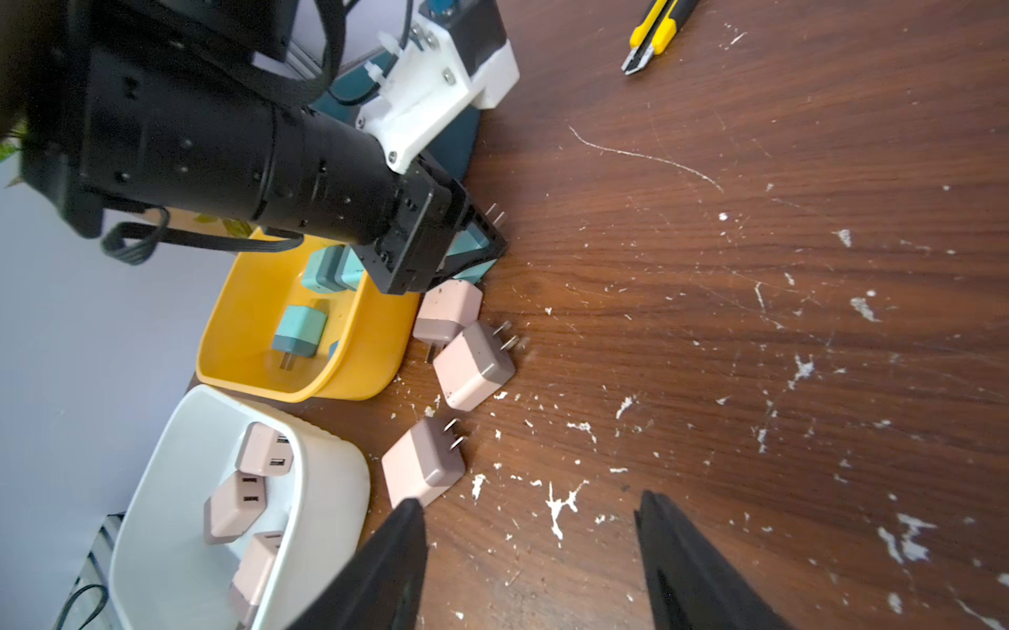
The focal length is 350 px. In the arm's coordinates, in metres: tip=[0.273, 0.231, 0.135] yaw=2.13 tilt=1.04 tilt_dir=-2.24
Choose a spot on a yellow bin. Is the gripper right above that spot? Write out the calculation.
Yellow bin: at (369, 322)
Spot straight below the gripper: (634, 518)
Error right in the image ≈ -0.169 m
Error up in the image ≈ 0.124 m
Image right, in the arm's axes = (cos(yaw), sin(yaw)) = (cos(2.13), sin(2.13)) = (-0.531, 0.848)
Image up, in the arm's axes = (-sin(yaw), cos(yaw)) = (-0.848, -0.531)
Move = error right × image right + error up × image up = -0.169 × (-0.531, 0.848) + 0.124 × (-0.848, -0.531) = (-0.015, -0.209) m
New position = tip + move = (0.273, 0.231) + (-0.015, -0.209) = (0.258, 0.022) m
Length of the move = √((-0.015)² + (-0.209)²) = 0.210 m
Lined up (within 0.02 m)? 0.210 ≥ 0.02, so no
